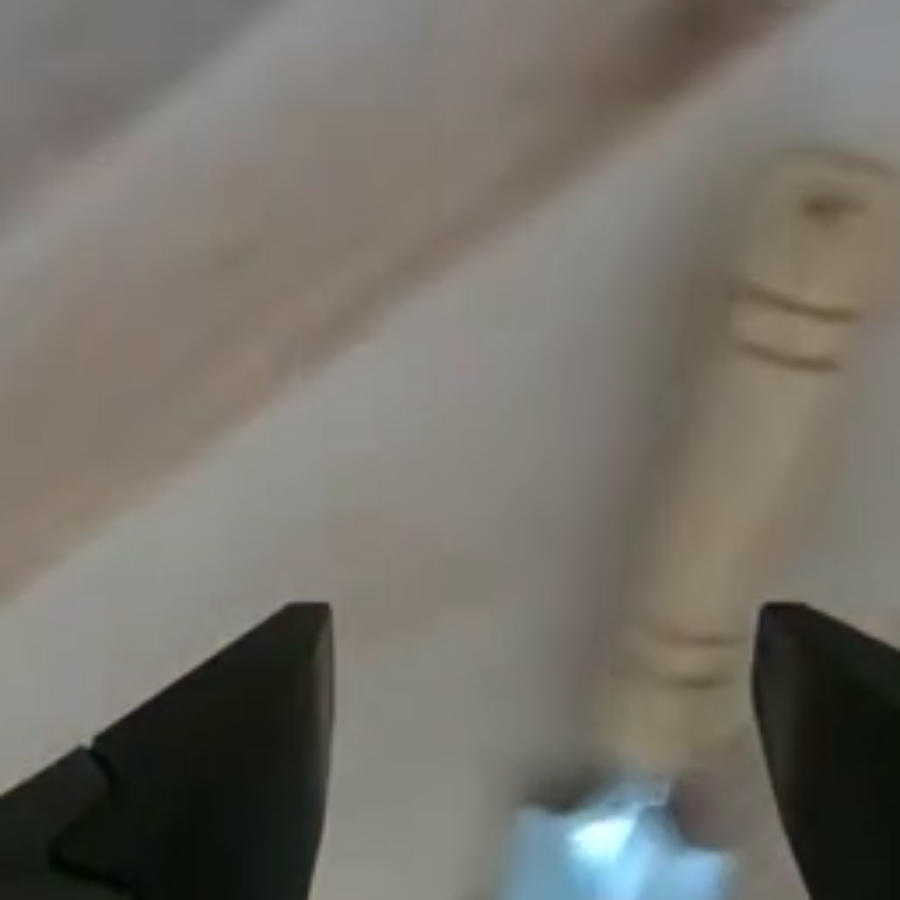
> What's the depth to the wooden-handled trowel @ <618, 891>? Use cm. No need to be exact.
24 cm
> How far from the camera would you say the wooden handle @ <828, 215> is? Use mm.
197 mm
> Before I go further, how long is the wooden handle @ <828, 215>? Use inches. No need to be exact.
5 in
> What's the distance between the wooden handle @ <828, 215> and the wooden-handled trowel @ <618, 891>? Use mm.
143 mm
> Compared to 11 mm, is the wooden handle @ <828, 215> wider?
Yes
